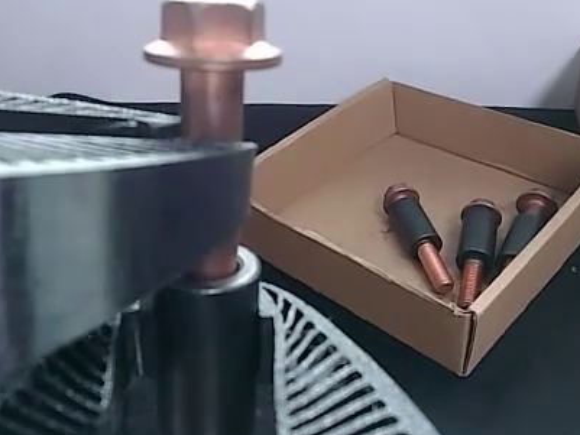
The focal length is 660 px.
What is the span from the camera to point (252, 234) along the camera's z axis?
0.358m

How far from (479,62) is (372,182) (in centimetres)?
12.5

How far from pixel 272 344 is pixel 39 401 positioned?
0.044 meters

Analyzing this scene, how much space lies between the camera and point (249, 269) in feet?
0.390

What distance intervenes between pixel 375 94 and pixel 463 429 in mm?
234

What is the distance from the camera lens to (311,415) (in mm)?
97

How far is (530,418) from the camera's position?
0.289m

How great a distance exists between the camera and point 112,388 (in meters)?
0.100

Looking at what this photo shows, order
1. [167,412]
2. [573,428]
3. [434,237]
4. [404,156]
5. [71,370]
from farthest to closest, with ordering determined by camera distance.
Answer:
1. [404,156]
2. [434,237]
3. [573,428]
4. [167,412]
5. [71,370]

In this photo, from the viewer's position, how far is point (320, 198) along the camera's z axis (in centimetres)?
41.7

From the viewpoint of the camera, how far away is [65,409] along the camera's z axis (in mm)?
93

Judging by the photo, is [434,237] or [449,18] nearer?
[434,237]

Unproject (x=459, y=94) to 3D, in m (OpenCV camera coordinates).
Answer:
(0.122, -0.090, 0.490)

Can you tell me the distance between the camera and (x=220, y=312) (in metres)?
0.114

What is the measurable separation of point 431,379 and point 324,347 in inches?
8.32

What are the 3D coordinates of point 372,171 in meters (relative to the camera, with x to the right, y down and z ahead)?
(0.053, -0.030, 0.436)

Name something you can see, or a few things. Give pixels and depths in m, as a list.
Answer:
- bolt (213, 51): 0.093 m

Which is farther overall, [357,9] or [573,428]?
[357,9]
